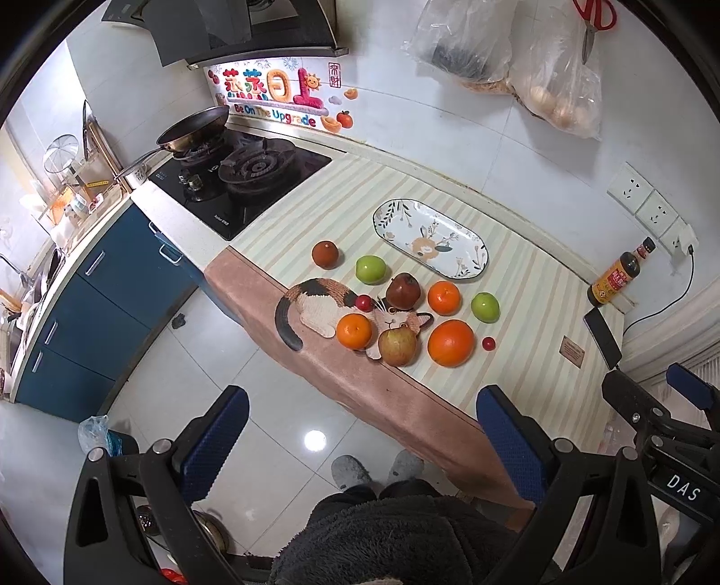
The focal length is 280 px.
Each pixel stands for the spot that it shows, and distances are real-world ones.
Work out how far pixel (152, 297) is from pixel (478, 472). No need to be exact.
The distance of pixel (152, 297) from pixel (478, 472) is about 157 centimetres.
Which is the more faraway one, pixel (435, 339) or pixel (542, 291)?
Depth comparison of pixel (435, 339) and pixel (542, 291): the farther is pixel (542, 291).
nearer the camera? pixel (478, 472) or pixel (242, 441)
Of pixel (478, 472) and pixel (242, 441), the lower depth value goes to pixel (478, 472).
Q: distance between pixel (435, 339) and pixel (542, 291)? No need to be exact.
The vector from pixel (435, 339) to pixel (542, 291) has a length of 33 centimetres.
How far away from the viewer does pixel (525, 487) sit? No need to be exact.
As far as I can tell, pixel (525, 487) is 7 centimetres from the camera.
